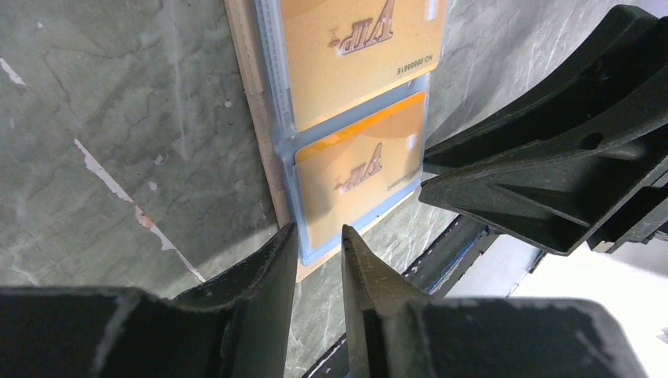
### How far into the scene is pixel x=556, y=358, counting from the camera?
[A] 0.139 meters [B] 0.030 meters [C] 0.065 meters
[B]

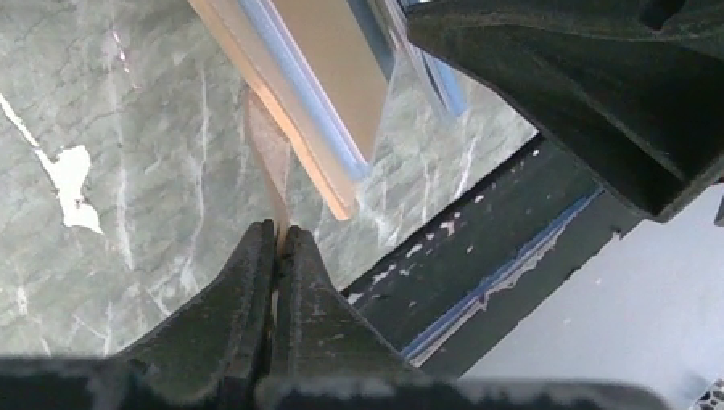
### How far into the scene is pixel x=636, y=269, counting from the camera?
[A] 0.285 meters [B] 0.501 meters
[B]

